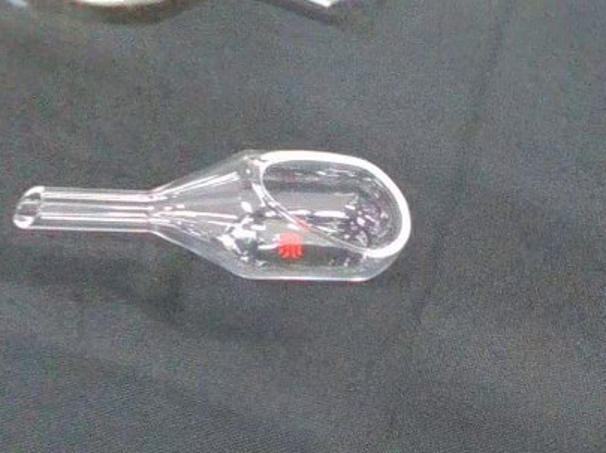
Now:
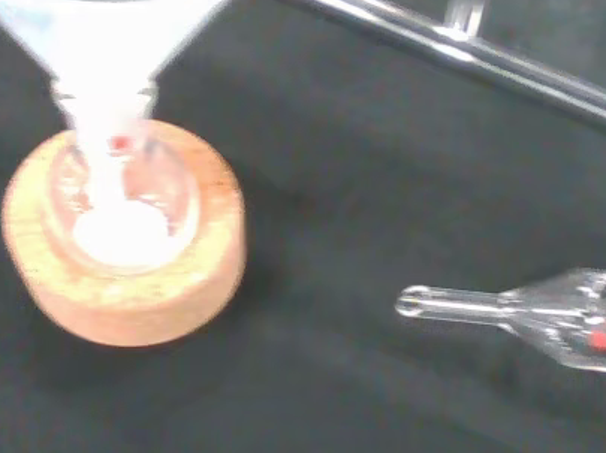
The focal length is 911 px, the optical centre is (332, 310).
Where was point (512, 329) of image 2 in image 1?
[166, 235]
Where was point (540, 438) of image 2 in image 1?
[210, 369]
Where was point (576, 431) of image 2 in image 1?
[257, 356]
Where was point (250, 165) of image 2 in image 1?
out of view
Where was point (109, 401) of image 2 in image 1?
out of view
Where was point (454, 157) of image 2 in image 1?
[108, 43]
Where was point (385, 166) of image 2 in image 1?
[15, 56]
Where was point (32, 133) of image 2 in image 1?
out of view
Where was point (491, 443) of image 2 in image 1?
[143, 381]
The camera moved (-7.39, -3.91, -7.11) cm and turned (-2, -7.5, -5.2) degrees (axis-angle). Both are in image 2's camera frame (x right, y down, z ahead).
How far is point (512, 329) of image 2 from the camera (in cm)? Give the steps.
Match in image 1: (166, 235)
Lens distortion: small
Corrected for the turn = (166, 235) rotated by (2, 7.5, 5.2) degrees = (295, 195)
Shift in x = 295 − 512 = -217 px
Pixels from centre = 295 − 332 = -37 px
Depth = (focal length × move right − pixels from centre × move ahead) / shift = (911 × (-7.39) − (-37) × (-7.11)) / (-217) = (-6732.29 − 263.07) / (-217) = -6995.36 / (-217) = 32.2 cm
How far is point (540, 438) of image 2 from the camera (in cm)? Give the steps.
Match in image 1: (210, 369)
Lens distortion: small
Corrected for the turn = (210, 369) rotated by (2, 7.5, 5.2) degrees = (327, 331)
Shift in x = 327 − 540 = -213 px
Pixels from centre = 327 − 332 = -5 px
Depth = (focal length × move right − pixels from centre × move ahead) / shift = (911 × (-7.39) − (-5) × (-7.11)) / (-213) = (-6732.29 − 35.55) / (-213) = -6767.84 / (-213) = 31.8 cm
